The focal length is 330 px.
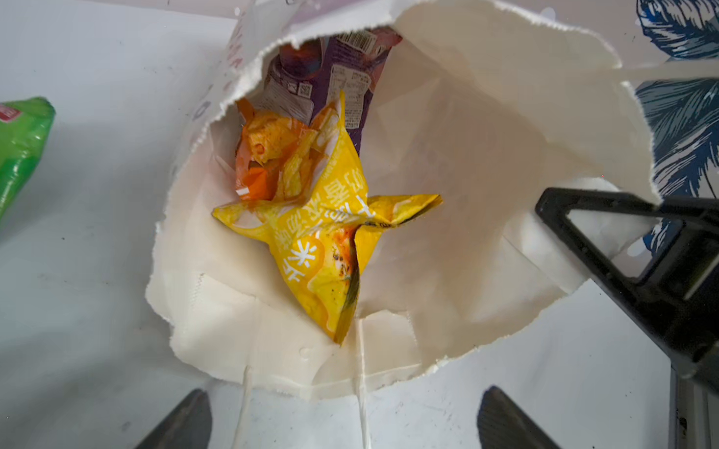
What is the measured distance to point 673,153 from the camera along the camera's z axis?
44.7 centimetres

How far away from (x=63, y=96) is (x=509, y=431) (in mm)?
369

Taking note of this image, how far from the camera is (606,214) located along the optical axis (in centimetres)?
17.7

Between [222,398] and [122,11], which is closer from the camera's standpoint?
[222,398]

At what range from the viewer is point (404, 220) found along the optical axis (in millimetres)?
230

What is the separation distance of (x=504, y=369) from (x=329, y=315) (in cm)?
19.3

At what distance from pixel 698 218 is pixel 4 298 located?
1.132 feet

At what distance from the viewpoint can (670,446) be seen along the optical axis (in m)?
0.359

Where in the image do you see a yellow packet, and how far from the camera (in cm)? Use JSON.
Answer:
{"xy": [322, 243], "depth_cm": 20.8}

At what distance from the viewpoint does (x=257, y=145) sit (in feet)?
0.783

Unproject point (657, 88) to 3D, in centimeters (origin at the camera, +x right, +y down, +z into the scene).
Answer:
(37.8, -16.3, 43.7)

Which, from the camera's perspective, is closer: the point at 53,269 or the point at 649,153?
the point at 649,153

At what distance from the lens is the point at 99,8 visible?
1.148 feet

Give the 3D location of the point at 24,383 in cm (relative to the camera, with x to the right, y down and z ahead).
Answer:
(-16.7, 7.4, 15.8)

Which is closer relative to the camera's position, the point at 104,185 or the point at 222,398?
the point at 222,398

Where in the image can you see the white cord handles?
(362, 436)

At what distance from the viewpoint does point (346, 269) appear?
0.712 feet

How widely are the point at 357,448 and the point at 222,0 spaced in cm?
54.2

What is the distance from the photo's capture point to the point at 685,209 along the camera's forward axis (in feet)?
0.506
